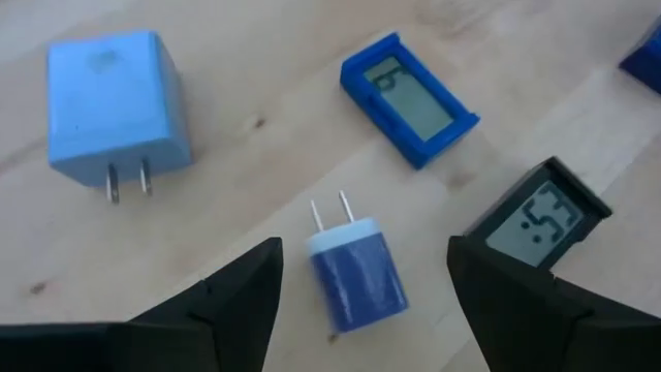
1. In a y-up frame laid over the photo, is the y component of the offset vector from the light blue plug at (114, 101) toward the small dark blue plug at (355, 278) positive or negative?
negative
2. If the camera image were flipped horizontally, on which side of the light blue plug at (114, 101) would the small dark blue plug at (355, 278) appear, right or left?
left
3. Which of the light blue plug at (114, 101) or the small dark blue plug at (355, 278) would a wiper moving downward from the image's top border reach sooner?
the light blue plug
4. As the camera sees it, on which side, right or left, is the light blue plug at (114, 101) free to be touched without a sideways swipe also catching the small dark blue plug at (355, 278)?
left
